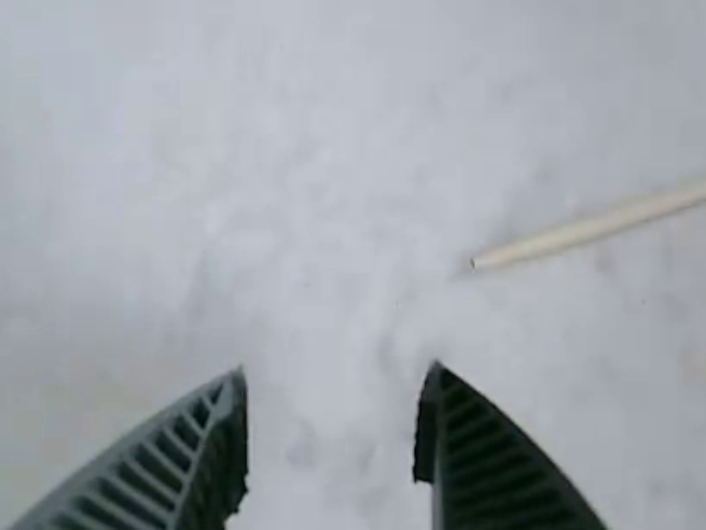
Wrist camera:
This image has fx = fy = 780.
For this image, determine the depth of the surface at (275, 344). Roughly is fine.
17 cm
Checking: how far is the surface at (561, 230) from my camera right now? Roughly is fine.
18 cm
Distance of the surface at (213, 375) from the lens? Roughly is fine.
17 cm
what's the real distance the surface at (561, 230) to the surface at (0, 173)
Roughly is fine.
13 cm
